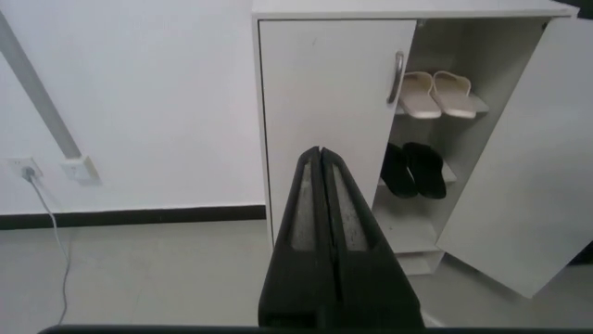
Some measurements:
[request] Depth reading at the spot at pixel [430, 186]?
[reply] 74.6 cm
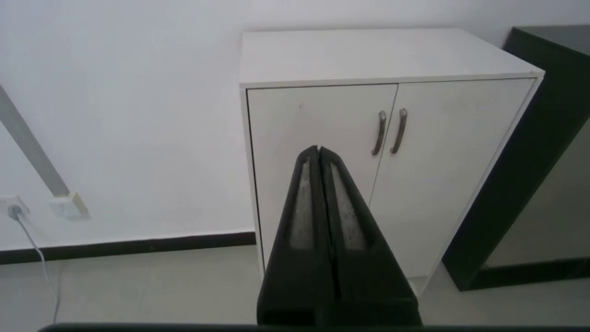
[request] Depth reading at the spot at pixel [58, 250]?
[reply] 103.6 cm
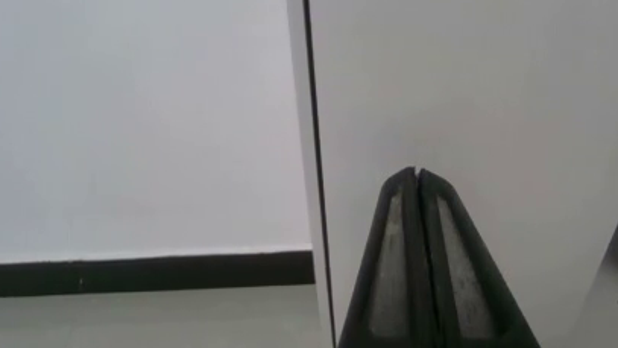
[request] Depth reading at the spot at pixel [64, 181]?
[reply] 71.1 cm
